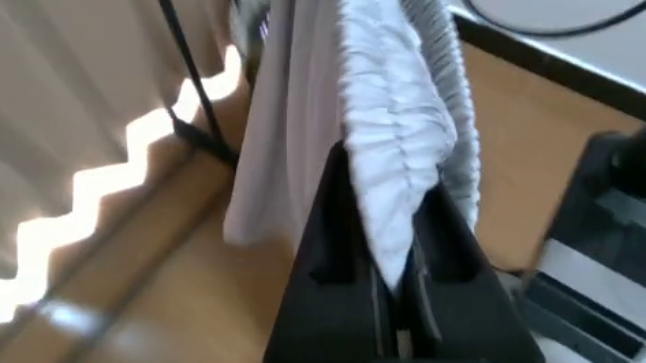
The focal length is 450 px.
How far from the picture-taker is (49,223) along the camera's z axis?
111.9 cm

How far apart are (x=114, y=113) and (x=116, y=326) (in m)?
0.510

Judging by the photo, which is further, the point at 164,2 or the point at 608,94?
the point at 608,94

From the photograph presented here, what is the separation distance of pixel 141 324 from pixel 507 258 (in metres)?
0.864

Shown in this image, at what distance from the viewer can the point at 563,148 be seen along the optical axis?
3.956 ft

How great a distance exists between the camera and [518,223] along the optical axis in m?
1.105

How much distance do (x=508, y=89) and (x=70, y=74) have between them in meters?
1.156

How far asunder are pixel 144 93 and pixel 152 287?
0.492m

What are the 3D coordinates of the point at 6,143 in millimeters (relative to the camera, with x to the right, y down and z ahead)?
(-647, -78, 939)

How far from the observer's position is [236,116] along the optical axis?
1.318 m

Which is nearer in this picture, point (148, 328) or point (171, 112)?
point (148, 328)

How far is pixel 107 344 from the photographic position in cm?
102.4

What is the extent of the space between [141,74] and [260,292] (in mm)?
615

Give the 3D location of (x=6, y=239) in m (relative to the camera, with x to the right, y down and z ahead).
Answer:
(-0.721, 0.132, 1.053)

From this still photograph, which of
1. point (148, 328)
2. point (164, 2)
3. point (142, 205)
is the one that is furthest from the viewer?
point (142, 205)

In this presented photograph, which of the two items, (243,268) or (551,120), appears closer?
(243,268)

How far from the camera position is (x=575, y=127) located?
1.239 meters

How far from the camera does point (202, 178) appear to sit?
121.8cm

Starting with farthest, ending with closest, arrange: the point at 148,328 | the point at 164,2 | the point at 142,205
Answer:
the point at 142,205 > the point at 148,328 > the point at 164,2

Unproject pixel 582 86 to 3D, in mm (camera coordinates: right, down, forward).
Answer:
(773, -283, 1294)

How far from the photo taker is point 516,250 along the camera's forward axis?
3.513 feet

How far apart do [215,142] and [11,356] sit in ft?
2.173

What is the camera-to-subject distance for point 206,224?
1.154 m
